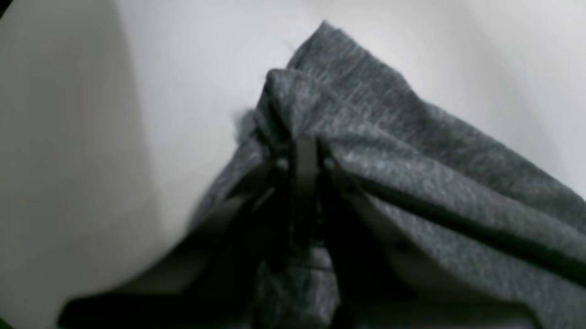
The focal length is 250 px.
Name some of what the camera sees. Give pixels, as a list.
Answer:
- knit [388, 132]

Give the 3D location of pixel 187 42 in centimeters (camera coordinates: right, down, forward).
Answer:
(-6.4, -7.2, 14.3)

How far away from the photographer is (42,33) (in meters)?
0.128

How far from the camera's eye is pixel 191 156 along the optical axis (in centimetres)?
13.4

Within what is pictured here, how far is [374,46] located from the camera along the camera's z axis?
0.168m

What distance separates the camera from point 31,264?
0.111 metres

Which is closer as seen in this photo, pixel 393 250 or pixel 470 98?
pixel 393 250

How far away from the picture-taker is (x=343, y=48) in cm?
14.7

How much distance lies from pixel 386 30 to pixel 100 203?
0.201 m

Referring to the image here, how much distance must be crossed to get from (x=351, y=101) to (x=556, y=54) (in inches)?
7.89

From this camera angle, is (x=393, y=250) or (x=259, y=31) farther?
(x=259, y=31)

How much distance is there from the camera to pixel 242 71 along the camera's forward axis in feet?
0.482

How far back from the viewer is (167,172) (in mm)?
130

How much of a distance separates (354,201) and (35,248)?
146 millimetres

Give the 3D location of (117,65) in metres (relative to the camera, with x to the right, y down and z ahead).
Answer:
(-0.098, -0.055, 0.134)

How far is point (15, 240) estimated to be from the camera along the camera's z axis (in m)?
0.111

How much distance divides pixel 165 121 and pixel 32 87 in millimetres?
66
